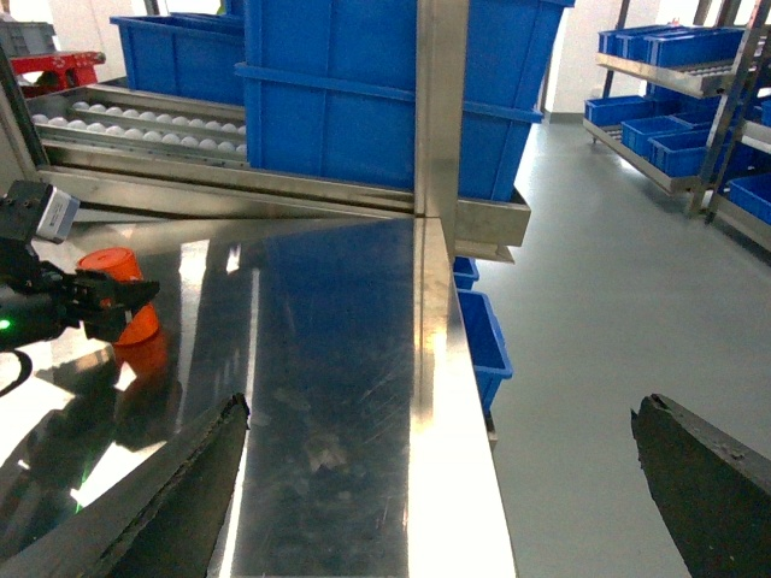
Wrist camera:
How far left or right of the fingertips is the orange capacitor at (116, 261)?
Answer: Something like 26.0 cm left.
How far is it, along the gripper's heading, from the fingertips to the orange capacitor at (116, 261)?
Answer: That'd be 30.4 cm.
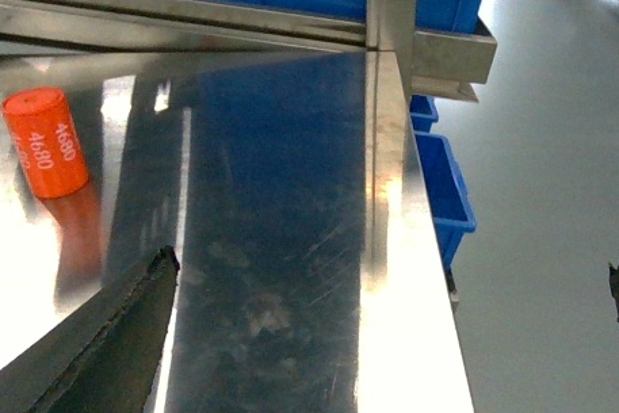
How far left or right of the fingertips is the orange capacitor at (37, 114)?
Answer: Something like 25.1 cm left.
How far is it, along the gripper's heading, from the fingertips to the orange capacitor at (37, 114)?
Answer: That'd be 29.1 cm.
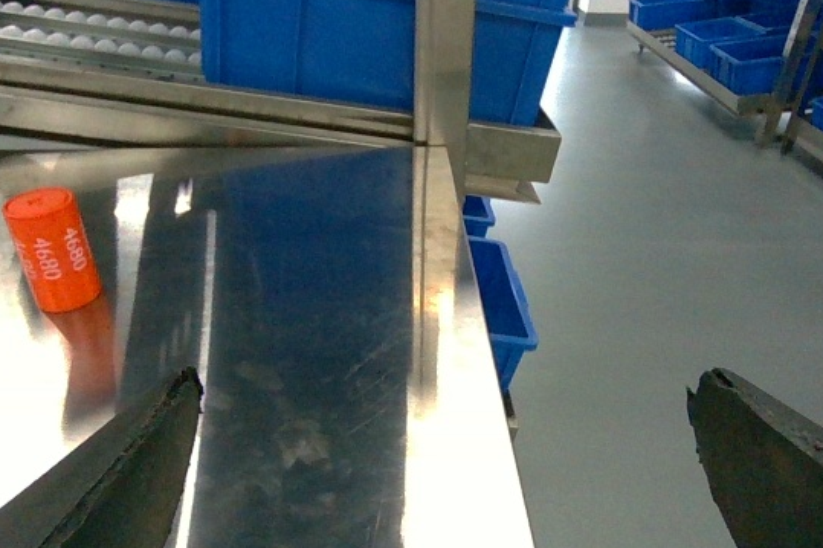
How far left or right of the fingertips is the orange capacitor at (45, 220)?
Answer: Something like 25.0 cm left.
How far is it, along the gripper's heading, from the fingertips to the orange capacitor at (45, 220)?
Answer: That'd be 29.4 cm.
